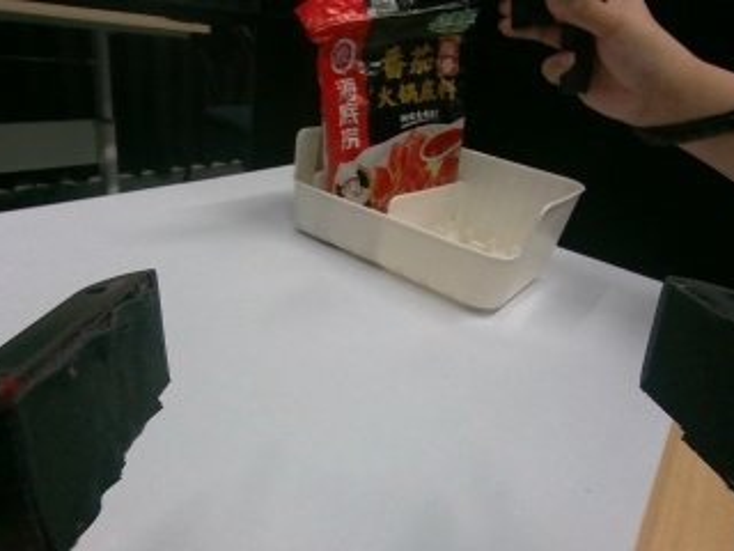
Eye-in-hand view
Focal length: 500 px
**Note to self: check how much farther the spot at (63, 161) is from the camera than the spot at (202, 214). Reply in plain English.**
119.3 centimetres behind.

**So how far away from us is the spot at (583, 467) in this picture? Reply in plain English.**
It's roughly 26.2 centimetres from the lens.

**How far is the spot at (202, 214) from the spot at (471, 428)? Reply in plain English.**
33.3 centimetres or so.

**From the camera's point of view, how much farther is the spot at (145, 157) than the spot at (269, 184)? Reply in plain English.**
By about 176.9 centimetres.

